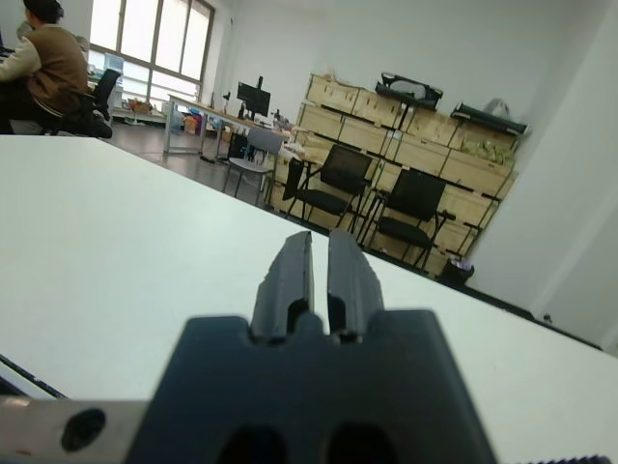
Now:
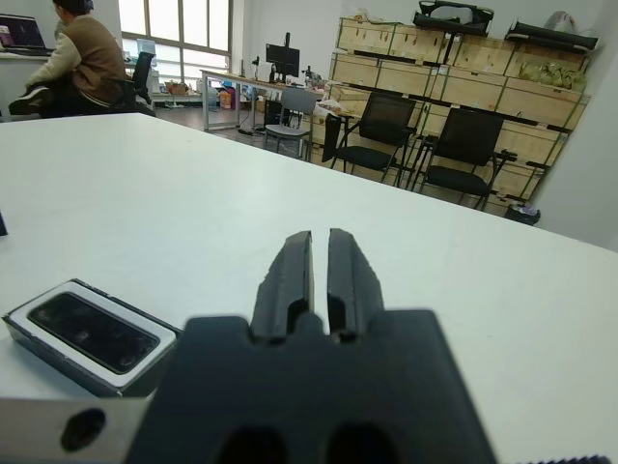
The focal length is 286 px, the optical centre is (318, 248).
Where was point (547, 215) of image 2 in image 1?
[479, 269]
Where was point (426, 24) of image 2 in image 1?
[385, 93]
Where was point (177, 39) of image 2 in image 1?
[148, 60]
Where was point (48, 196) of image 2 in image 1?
out of view
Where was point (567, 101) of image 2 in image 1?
[499, 175]
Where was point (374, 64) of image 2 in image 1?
[338, 119]
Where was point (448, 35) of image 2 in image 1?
[404, 105]
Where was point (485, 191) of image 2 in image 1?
[428, 245]
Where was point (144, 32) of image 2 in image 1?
[114, 48]
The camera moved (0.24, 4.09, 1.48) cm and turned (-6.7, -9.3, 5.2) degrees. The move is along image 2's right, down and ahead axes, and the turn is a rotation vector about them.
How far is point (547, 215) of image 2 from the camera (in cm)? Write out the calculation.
Same point in image 1: (479, 269)
Lens distortion: small
Without the rotation = (479, 269) rotated by (6.7, 9.3, -5.2) degrees = (547, 217)
Disparity in y = 217 - 215 = 2 px, too small to triangulate
Estimated depth: about 243.1 cm
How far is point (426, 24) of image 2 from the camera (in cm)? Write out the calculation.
Same point in image 1: (385, 93)
Lens distortion: small
Without the rotation = (385, 93) rotated by (6.7, 9.3, -5.2) degrees = (426, 28)
Disparity in y = 28 - 24 = 4 px, too small to triangulate
Estimated depth: about 256.0 cm
